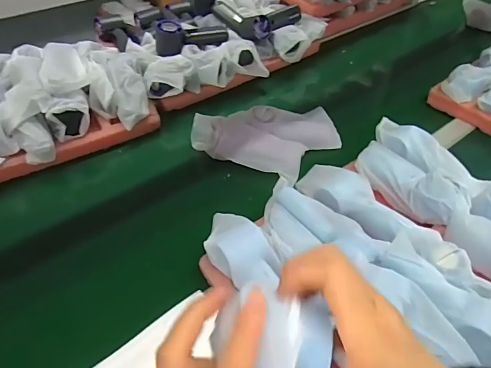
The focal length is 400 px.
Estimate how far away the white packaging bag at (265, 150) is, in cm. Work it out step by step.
Edge pixels: (191, 142), (341, 147)
Real size ≈ 25.9 cm
Apparent size = √((341 - 191)² + (147 - 142)²) = 150 px
Distance from the camera = focal length × real size / apparent size = 400 × 25.9 / 150 = 69.1 cm
